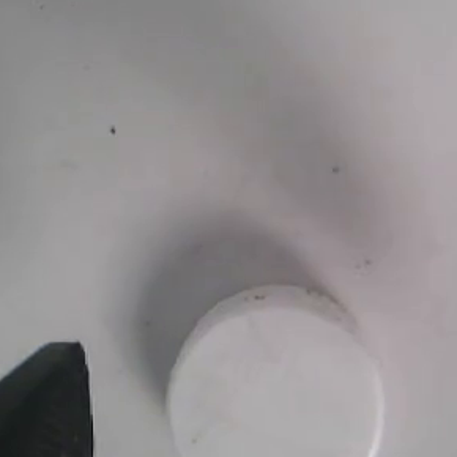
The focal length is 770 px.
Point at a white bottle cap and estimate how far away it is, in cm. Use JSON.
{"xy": [274, 386], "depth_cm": 15.1}
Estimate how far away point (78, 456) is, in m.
0.112
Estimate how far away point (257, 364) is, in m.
0.151
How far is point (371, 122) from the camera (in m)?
0.155
